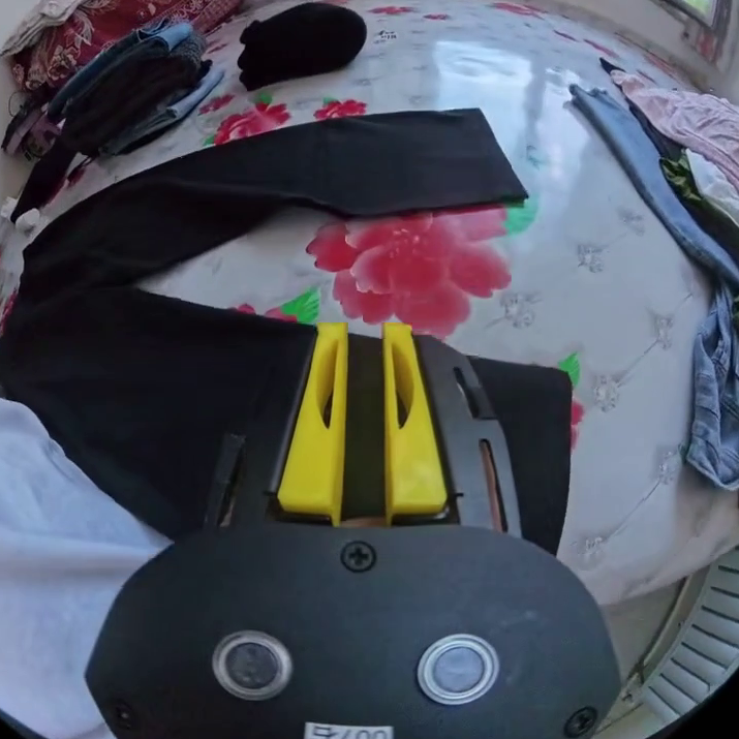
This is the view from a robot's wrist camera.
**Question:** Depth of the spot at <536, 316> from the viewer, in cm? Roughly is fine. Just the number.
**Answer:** 28

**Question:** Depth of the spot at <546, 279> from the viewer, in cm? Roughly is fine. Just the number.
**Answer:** 29

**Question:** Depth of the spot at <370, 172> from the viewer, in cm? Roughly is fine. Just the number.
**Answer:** 34

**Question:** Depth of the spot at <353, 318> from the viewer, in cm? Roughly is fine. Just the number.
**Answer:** 29

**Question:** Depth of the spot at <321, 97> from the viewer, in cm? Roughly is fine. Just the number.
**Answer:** 40

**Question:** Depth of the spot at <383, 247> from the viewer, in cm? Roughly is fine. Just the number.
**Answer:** 31

